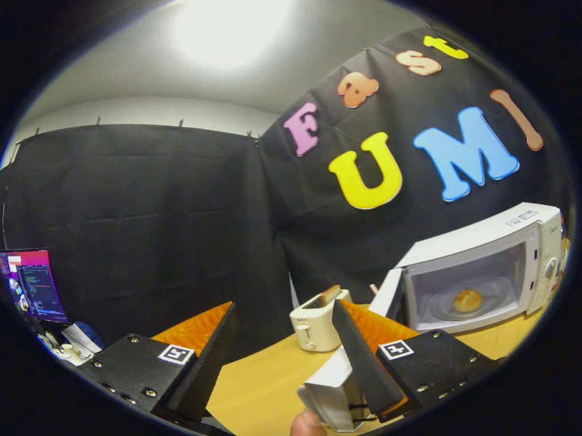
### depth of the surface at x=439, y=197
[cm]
Roughly 53.0 centimeters

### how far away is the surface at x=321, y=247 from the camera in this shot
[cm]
Roughly 91.3 centimeters

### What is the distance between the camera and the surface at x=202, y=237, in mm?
Roughly 839 millimeters

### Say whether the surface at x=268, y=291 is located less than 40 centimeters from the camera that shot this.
No

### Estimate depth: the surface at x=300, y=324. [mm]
Roughly 456 millimeters

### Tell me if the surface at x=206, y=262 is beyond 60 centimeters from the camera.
Yes

